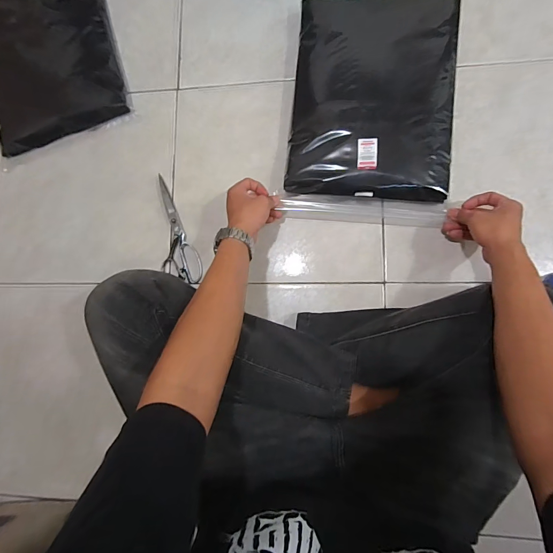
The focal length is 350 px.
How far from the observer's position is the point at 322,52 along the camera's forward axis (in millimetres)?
614

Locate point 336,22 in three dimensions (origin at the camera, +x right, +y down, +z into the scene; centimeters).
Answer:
(10.6, -45.0, 60.5)

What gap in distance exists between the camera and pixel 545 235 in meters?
0.586

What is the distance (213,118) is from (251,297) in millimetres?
367

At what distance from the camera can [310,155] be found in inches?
23.52

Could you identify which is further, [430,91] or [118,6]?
[118,6]

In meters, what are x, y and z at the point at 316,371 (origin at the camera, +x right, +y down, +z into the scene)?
(0.058, 0.140, 0.514)

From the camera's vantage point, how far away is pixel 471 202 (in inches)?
22.40

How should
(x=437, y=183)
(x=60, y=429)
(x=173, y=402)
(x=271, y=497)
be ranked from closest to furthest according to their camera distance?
(x=173, y=402) < (x=271, y=497) < (x=437, y=183) < (x=60, y=429)

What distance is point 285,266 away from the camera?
0.630 m

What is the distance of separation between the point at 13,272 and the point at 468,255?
853mm

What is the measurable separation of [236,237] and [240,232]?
0.012 meters

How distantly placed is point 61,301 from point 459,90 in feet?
2.722

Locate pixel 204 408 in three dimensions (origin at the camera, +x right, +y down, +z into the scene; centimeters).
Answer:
(-7.3, 13.3, 35.3)

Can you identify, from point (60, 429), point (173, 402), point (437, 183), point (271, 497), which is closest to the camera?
point (173, 402)

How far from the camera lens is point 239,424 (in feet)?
1.410

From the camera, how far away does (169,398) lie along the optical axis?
1.101ft

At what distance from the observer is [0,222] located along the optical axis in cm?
70.4

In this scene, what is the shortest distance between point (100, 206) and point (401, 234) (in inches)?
22.74

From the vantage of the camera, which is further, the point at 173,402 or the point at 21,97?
the point at 21,97

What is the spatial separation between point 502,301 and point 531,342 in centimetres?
7.5

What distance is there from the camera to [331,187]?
590 millimetres

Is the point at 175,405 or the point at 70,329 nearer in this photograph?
the point at 175,405
